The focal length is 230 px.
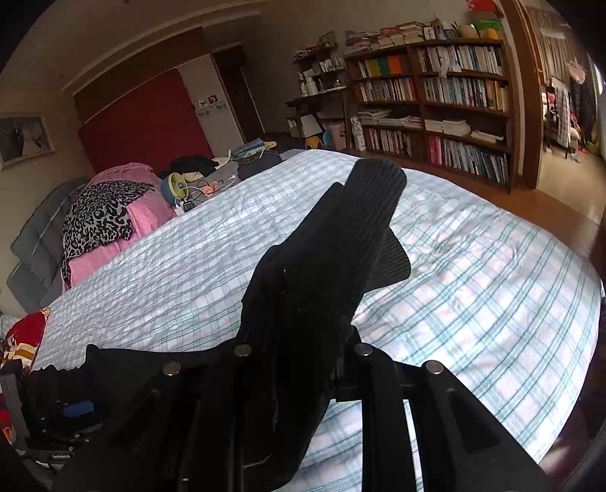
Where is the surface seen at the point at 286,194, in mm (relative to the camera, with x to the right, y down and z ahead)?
(-36, -138, 588)

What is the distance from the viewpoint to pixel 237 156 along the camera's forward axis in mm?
2027

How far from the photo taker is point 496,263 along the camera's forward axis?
213 mm

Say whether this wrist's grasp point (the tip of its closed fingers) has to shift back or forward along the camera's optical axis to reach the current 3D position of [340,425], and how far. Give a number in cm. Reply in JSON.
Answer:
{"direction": "forward", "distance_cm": 2.8}

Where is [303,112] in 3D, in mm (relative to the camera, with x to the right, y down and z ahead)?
(47, -2066, 3140)

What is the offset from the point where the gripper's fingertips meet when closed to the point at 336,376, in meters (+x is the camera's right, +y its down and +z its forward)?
(0.012, 0.011, -0.053)

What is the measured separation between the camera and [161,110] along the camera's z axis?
8.216ft

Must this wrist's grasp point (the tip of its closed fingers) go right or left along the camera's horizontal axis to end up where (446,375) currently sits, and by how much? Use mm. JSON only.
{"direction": "right", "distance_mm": 48}

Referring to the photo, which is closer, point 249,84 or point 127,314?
point 127,314

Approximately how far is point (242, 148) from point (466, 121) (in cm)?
200.9

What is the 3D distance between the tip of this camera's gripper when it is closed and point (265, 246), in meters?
0.319

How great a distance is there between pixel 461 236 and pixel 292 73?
378.1 cm

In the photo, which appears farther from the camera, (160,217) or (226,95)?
(226,95)

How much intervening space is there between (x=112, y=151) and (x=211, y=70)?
197.8cm

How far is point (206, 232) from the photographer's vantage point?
572 mm

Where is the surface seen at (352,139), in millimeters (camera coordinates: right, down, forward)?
(611, -1266, 2482)

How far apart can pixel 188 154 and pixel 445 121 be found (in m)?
3.214

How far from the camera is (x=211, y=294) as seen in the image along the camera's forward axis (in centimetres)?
38.4

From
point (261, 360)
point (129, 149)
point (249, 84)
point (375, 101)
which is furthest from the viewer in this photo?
point (249, 84)

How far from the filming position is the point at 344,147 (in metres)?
2.668

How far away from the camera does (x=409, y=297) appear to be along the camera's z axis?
0.242m

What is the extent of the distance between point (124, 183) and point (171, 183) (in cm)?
33.8

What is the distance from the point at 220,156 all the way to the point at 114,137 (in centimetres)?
181.3

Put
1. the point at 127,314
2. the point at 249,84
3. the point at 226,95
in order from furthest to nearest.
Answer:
the point at 249,84, the point at 226,95, the point at 127,314

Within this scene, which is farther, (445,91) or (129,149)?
(129,149)

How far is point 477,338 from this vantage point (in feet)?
0.555

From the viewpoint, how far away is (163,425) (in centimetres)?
4.1
